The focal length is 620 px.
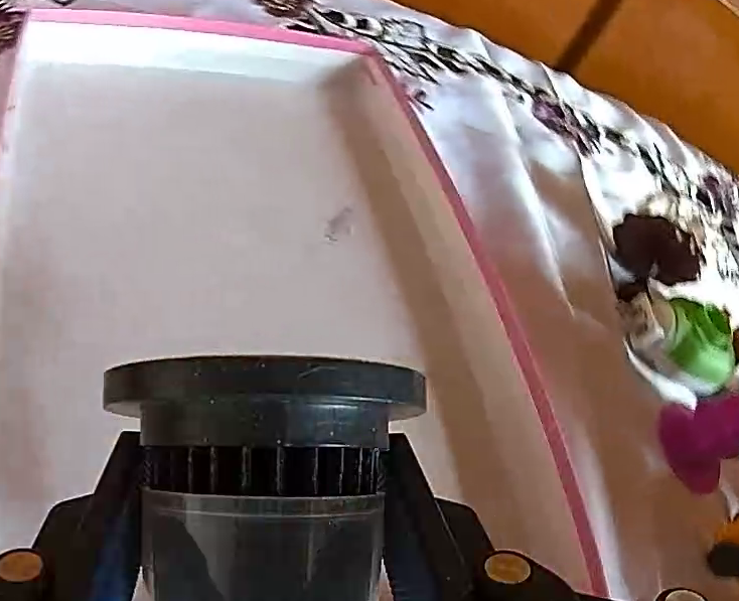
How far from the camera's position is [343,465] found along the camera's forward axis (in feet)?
0.314

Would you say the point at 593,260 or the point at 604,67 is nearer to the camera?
the point at 593,260

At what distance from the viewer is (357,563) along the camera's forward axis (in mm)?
96

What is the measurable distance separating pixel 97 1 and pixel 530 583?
361mm

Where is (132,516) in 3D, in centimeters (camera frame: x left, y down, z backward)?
(3.8, 3.6, -9.2)

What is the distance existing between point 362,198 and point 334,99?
2.95 inches

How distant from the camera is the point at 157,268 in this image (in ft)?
0.723

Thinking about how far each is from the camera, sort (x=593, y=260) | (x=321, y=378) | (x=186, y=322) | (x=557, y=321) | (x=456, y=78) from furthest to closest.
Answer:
(x=456, y=78), (x=593, y=260), (x=557, y=321), (x=186, y=322), (x=321, y=378)

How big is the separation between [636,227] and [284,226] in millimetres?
216

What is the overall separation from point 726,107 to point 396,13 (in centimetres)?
41.5

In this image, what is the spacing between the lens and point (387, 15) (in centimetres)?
43.2

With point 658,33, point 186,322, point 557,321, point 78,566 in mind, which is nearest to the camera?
point 78,566

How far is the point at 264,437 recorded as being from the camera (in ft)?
0.300

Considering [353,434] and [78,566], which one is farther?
[353,434]

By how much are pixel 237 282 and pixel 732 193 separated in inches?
21.46

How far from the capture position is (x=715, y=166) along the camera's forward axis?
568mm

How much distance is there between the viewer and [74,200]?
22.1 centimetres

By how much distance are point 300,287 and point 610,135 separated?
1.166 feet

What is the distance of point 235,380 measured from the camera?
0.299ft

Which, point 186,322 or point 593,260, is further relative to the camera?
point 593,260

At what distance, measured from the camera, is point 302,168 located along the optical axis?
0.285 metres

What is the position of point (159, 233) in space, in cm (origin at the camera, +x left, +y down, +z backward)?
(8.1, -2.6, -23.0)

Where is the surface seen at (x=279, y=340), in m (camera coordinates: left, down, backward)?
(0.033, 0.015, -0.226)
